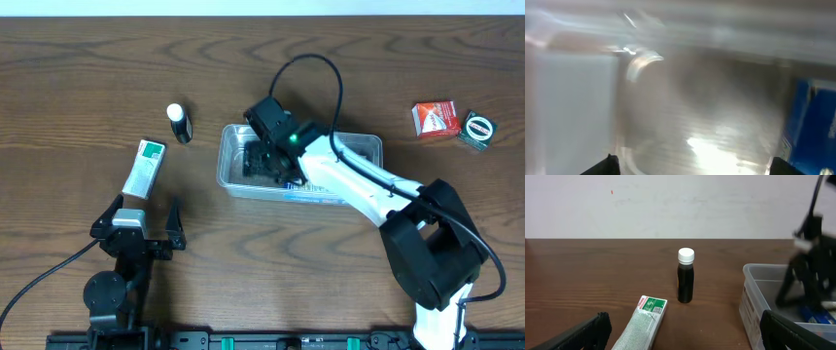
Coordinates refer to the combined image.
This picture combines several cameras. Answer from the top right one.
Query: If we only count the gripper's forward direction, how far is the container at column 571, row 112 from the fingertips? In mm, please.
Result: about 82 millimeters
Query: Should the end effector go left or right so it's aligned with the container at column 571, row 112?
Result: left
